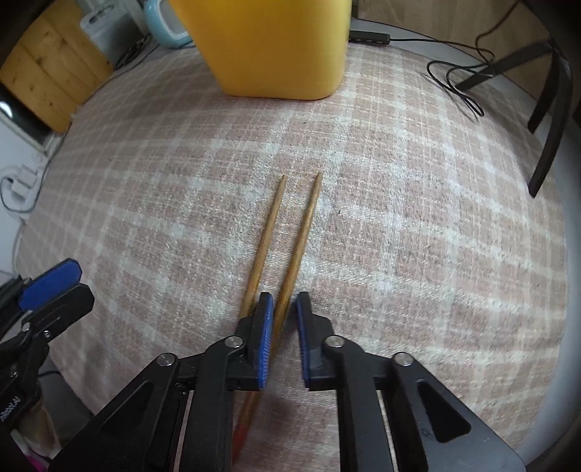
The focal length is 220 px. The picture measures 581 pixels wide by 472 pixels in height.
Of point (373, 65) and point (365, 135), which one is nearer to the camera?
point (365, 135)

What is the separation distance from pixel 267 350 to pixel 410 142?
0.173 metres

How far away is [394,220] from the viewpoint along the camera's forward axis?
0.131 m

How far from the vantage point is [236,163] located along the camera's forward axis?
0.158m

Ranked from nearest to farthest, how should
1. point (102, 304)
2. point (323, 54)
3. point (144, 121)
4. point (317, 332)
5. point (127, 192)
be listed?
point (317, 332) → point (323, 54) → point (102, 304) → point (127, 192) → point (144, 121)

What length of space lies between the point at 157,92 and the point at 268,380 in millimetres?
346

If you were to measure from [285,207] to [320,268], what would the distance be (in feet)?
0.146

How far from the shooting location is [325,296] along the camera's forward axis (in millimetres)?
125

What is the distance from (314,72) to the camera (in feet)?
0.441

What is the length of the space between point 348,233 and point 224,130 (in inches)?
5.24

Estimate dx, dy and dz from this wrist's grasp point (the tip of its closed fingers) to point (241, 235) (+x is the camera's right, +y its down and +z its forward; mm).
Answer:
(-30, -40, 13)

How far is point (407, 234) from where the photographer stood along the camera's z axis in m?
0.127

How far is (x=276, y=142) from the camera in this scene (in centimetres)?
15.8

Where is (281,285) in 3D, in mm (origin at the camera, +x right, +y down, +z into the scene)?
(-3, 26, 130)

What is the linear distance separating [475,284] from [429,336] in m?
0.051

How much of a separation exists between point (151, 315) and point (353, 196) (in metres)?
0.164

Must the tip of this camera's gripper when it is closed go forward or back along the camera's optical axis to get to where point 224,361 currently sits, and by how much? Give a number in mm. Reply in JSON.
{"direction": "back", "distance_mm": 62}

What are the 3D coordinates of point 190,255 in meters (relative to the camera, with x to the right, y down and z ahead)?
(-0.066, 0.009, 0.143)

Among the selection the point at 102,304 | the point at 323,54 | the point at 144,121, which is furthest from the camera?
the point at 144,121

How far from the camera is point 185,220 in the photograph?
0.495ft

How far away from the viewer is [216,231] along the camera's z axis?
0.145 metres

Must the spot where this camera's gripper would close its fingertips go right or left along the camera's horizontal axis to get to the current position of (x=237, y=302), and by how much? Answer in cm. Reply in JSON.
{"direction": "left", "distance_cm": 3.1}

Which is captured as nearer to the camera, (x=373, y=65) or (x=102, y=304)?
(x=102, y=304)

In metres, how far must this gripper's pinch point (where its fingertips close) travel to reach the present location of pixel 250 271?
0.030

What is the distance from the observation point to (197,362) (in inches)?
2.71

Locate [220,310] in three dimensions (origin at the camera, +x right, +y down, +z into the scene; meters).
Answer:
(-0.041, 0.043, 0.131)

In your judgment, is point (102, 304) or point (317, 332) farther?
point (102, 304)
